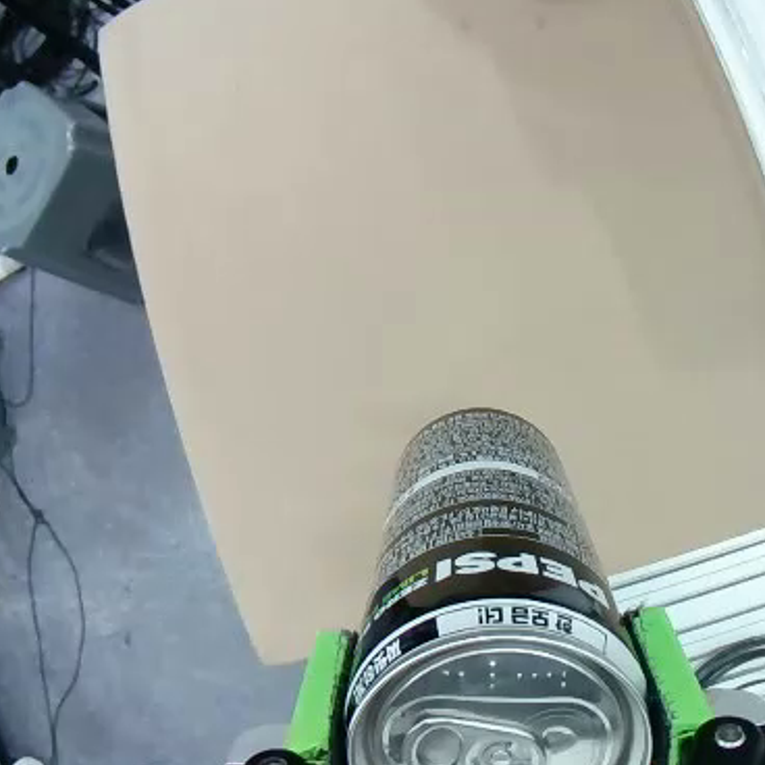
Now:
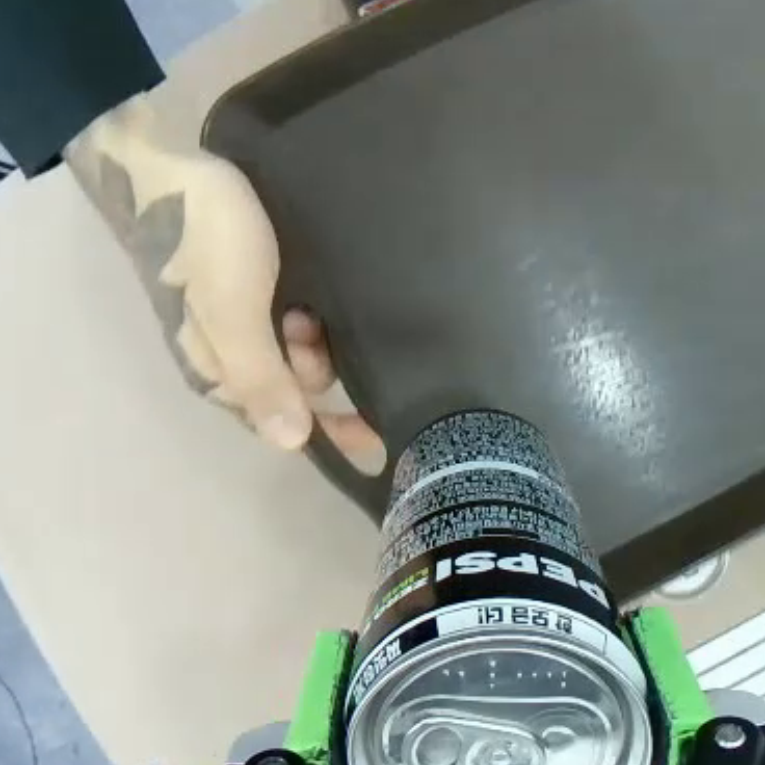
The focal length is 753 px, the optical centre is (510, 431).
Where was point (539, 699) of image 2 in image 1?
moved
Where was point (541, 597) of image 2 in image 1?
on the gripper
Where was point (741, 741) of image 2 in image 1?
on the gripper
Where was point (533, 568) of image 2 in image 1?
on the gripper
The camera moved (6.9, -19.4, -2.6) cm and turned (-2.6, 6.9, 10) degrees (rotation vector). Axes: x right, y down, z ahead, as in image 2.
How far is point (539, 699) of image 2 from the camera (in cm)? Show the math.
Same point in image 1: it moved, so can't triangulate
Depth: about 11.9 cm
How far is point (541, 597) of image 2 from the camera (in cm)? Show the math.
Same point in image 1: it moves with the camera, so can't triangulate
Depth: about 12.9 cm
